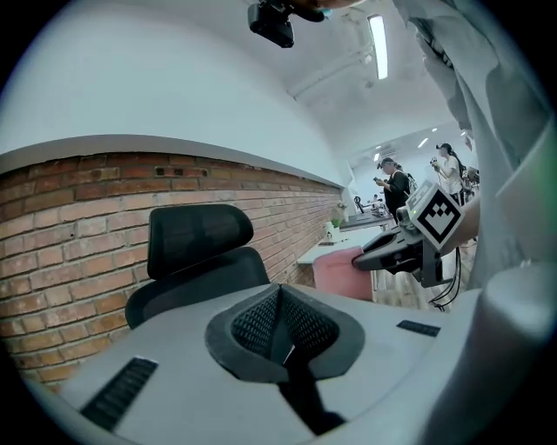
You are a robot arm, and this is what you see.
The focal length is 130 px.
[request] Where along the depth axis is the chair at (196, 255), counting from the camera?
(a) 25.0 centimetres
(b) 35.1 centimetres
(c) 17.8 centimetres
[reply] (b) 35.1 centimetres
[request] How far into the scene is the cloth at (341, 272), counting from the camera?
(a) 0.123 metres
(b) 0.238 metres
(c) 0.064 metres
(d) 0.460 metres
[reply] (b) 0.238 metres
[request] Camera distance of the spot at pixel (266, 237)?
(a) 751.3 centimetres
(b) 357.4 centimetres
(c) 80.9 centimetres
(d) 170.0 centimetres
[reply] (c) 80.9 centimetres
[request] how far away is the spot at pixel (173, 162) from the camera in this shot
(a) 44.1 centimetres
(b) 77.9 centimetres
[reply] (a) 44.1 centimetres
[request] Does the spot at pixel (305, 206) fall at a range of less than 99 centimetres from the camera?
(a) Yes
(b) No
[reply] (b) No
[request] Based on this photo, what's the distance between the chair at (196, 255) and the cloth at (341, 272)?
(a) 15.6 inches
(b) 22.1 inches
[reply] (a) 15.6 inches
